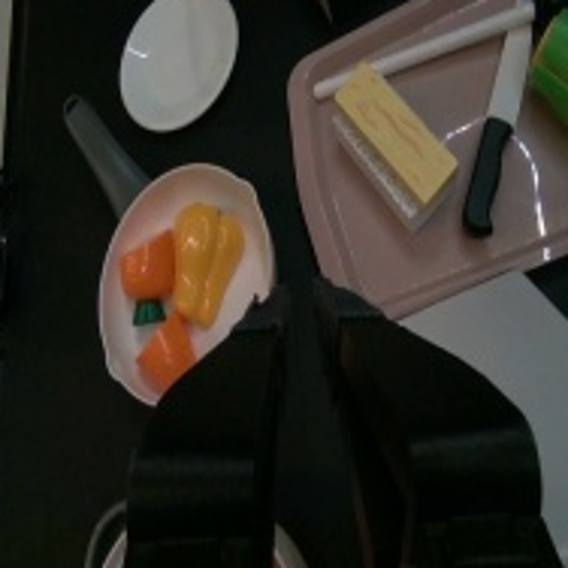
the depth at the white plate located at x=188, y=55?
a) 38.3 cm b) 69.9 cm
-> a)
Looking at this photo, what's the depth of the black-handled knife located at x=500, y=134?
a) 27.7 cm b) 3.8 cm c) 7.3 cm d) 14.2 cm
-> a)
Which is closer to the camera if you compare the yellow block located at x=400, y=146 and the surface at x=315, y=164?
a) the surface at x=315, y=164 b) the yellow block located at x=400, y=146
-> b)
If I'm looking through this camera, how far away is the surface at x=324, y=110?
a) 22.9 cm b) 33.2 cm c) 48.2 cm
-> b)
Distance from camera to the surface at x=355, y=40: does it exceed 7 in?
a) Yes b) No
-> a)
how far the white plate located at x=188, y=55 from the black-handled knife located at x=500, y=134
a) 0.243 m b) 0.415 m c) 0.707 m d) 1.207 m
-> a)
